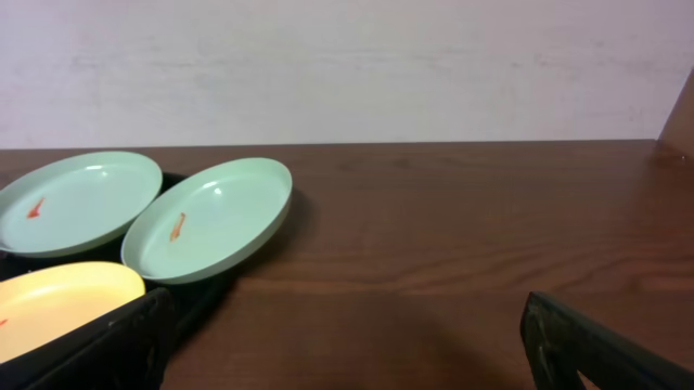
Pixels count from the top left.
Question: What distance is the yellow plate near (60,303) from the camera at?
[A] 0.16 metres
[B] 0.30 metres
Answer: [B] 0.30 metres

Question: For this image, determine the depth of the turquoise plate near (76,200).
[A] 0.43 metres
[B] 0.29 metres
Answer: [A] 0.43 metres

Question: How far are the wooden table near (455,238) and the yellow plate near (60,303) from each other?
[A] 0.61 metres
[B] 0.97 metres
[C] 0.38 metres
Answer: [C] 0.38 metres

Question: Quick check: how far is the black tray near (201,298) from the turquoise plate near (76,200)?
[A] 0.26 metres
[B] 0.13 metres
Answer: [A] 0.26 metres

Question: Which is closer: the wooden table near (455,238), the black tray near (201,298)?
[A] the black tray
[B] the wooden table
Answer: [A] the black tray

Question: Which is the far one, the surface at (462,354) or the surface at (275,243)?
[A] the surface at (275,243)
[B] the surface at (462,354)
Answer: [A] the surface at (275,243)

